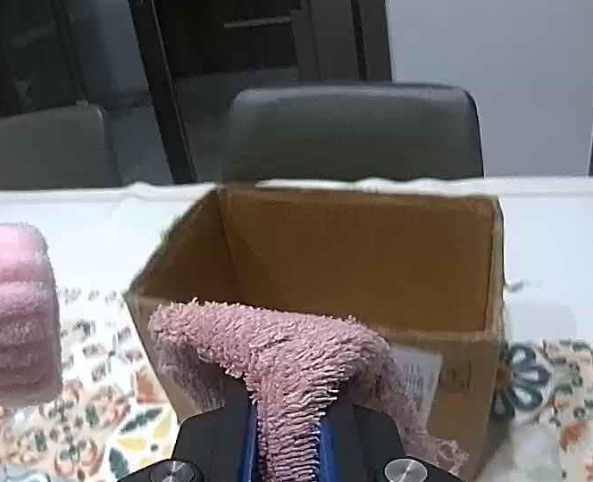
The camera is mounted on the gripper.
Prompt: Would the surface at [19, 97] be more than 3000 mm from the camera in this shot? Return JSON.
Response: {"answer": false}

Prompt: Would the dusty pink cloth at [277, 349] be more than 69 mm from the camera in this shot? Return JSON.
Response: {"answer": true}

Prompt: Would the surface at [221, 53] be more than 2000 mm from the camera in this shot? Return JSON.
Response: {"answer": true}

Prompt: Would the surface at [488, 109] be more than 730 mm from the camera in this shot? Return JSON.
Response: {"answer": true}

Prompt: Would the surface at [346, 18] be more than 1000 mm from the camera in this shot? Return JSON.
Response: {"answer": true}

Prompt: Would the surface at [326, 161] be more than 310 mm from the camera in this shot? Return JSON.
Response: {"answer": true}

